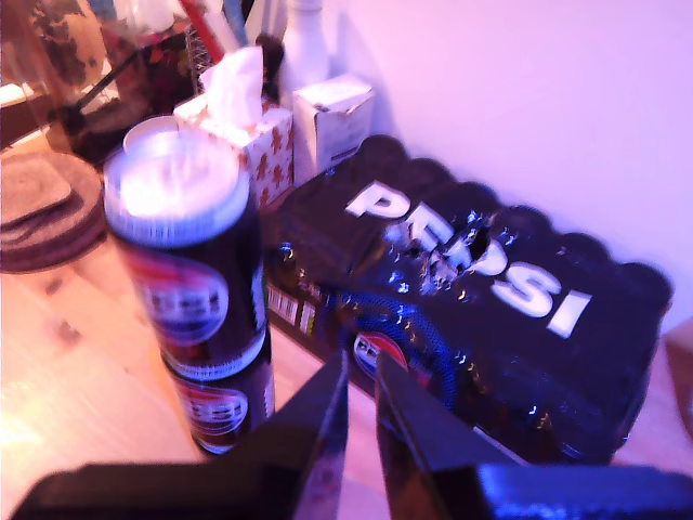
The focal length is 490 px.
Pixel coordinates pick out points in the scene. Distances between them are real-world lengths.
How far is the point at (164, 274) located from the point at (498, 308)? I'd say 33.1 centimetres.
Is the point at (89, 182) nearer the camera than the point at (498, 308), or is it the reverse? Pretty sure it's the point at (498, 308).
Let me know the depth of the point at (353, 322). Estimated at 45.6 centimetres.
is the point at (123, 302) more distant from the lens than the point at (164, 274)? yes
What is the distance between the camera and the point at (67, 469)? 43.8 centimetres, roughly.
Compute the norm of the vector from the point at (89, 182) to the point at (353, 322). About 42.5 centimetres, straight-line.
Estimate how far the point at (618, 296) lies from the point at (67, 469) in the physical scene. That's roughly 53.7 centimetres.
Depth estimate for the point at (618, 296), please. Approximately 48.1 centimetres.
